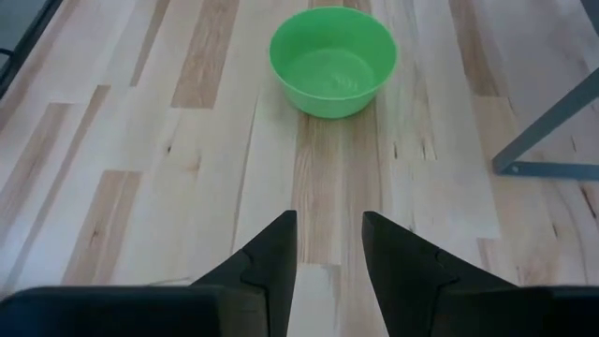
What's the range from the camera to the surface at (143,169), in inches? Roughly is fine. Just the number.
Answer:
11
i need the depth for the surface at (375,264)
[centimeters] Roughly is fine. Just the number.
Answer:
9
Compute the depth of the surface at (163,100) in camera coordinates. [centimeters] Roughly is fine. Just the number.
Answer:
32
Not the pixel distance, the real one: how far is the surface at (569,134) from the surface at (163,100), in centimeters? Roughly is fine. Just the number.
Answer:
40
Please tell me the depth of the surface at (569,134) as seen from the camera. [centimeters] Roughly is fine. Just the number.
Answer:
29
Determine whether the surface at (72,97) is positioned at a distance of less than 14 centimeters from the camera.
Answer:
No.
